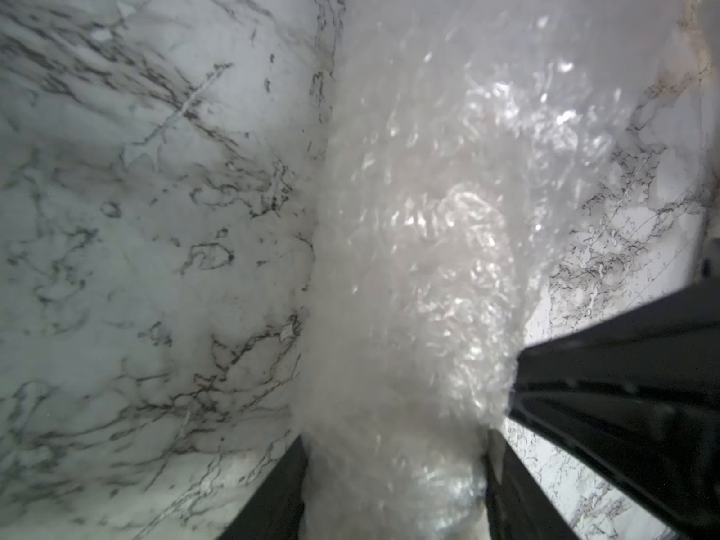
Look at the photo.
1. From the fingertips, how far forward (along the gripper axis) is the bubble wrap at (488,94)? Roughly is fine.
The forward offset of the bubble wrap from the gripper's fingertips along the gripper's pointing direction is 12 millimetres.
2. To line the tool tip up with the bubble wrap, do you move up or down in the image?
In the wrist camera frame, the gripper points at the bubble wrap by going up.
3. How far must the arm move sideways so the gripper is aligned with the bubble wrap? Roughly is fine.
Seen from the wrist camera, the bubble wrap is offset from the fingertips by 21 millimetres right.
